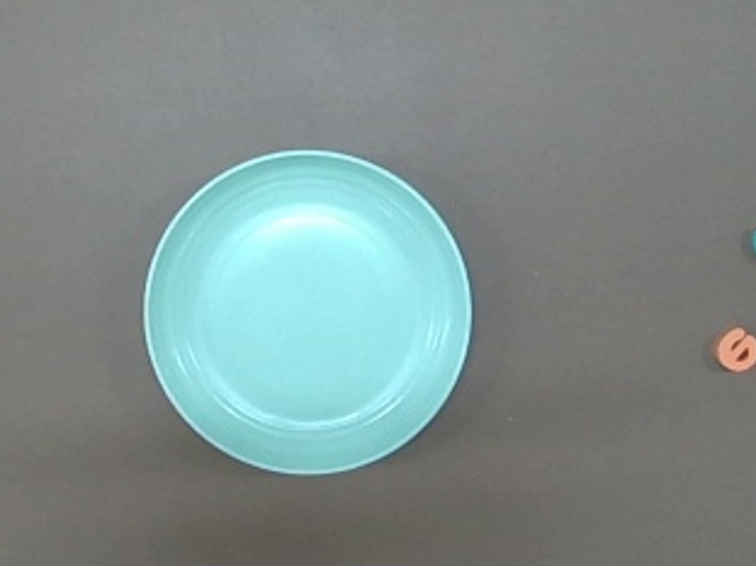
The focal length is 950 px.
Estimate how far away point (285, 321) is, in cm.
58.5
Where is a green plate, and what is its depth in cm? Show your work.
Location: (307, 314)
Opposite edges: (144, 313), (472, 313)
Size in pixels = 472 - 144 = 328 px
Real size ≈ 19.8 cm
Depth = focal length * real size / size in pixels = 950 * 19.8 / 328 = 57.3 cm
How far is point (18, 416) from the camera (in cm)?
60.1
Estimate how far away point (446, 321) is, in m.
0.573
